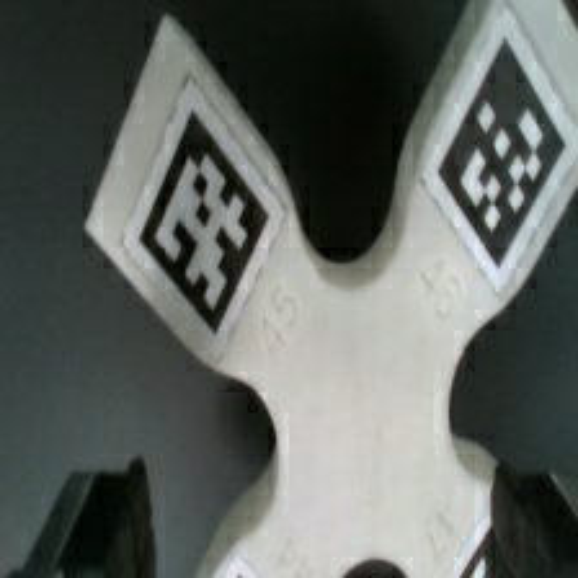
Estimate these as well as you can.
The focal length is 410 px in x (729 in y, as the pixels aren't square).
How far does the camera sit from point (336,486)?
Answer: 4 in
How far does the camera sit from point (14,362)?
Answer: 5 in
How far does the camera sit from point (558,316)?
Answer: 5 in
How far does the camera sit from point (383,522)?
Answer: 4 in
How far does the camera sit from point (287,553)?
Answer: 4 in
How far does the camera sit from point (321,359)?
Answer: 4 in
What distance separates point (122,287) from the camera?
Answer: 5 in
